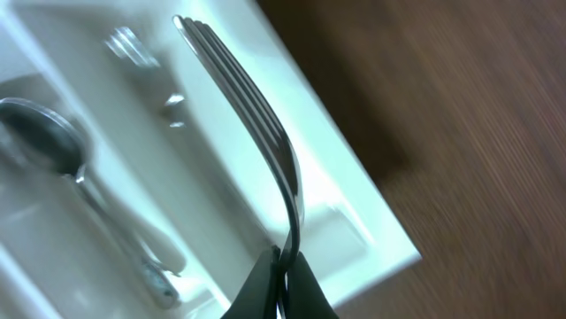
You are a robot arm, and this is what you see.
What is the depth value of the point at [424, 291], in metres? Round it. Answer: That's 0.22 metres.
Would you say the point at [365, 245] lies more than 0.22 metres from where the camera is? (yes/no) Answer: No
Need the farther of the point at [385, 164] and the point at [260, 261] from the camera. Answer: The point at [385, 164].
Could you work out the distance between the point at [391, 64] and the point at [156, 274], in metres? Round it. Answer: Best guess: 0.24 metres.
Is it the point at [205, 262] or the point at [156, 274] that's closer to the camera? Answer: The point at [205, 262] is closer.
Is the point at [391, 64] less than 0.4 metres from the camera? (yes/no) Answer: Yes
